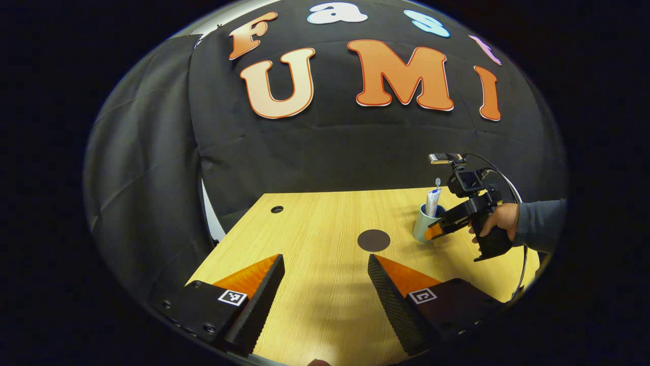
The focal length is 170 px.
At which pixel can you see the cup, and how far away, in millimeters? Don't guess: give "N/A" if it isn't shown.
422,228, 391 mm
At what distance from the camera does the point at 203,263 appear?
376 mm.
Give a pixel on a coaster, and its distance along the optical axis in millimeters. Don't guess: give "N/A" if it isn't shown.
373,240, 464 mm
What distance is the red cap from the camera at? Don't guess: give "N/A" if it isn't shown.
N/A
